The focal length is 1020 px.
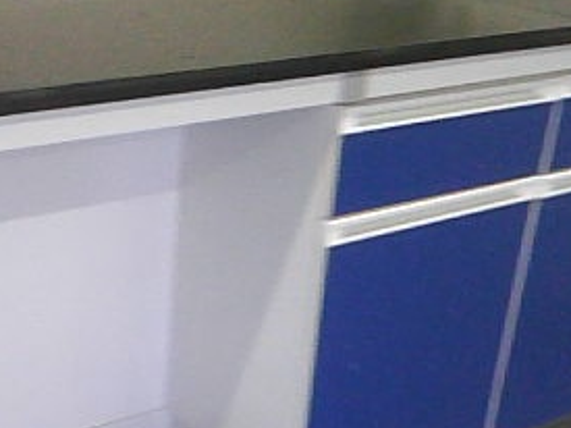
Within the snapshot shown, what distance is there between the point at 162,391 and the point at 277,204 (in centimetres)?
50.2

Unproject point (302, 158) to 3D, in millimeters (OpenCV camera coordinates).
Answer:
(20, -70, 1329)

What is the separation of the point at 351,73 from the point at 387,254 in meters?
0.283

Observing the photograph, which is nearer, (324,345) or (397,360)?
(324,345)

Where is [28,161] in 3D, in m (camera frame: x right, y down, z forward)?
(-0.357, -0.075, 1.406)

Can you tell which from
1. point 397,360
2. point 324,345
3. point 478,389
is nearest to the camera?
point 324,345

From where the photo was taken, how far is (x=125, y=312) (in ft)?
5.286

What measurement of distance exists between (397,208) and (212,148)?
0.285m

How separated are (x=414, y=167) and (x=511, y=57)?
7.14 inches

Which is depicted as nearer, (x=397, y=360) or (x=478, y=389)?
(x=397, y=360)

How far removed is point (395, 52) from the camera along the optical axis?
124.4cm

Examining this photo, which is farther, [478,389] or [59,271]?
[478,389]

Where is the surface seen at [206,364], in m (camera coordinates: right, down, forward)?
(-0.122, 0.237, 1.601)

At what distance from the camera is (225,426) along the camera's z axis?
158.6cm

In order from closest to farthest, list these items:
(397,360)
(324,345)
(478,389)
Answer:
(324,345), (397,360), (478,389)

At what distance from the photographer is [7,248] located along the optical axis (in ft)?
4.707

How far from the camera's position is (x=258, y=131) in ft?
4.579

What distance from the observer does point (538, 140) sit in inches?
59.17

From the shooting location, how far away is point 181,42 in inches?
46.92

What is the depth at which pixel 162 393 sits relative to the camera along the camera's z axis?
68.02 inches

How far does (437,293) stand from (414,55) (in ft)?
1.244

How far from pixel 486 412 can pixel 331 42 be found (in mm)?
722

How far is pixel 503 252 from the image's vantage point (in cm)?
154.8
